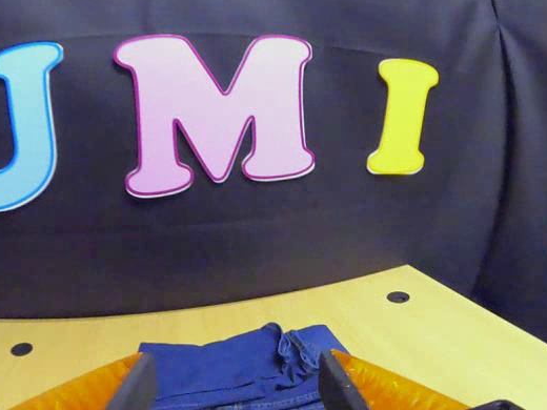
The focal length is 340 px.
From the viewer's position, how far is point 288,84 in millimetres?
653

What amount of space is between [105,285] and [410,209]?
2.597ft

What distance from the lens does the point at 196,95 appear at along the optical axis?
590 mm

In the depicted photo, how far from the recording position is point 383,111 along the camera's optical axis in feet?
2.501

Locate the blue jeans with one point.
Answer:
(240, 373)

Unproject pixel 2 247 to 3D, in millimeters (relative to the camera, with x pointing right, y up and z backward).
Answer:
(-547, -100, -517)

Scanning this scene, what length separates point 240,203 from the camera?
0.689 meters

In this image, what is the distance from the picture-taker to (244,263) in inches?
28.73

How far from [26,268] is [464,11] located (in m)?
1.477

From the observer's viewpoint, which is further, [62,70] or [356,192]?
[356,192]

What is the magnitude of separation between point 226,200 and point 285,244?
184mm

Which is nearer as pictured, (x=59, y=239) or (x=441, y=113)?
(x=59, y=239)

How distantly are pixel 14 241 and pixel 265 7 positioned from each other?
2.478ft

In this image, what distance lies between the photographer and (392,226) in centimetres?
86.5

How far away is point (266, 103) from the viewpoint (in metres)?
0.646

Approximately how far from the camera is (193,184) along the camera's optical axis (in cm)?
64.4

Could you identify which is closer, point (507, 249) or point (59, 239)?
point (59, 239)

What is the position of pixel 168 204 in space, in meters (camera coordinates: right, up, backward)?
(-0.205, 0.001, -0.636)
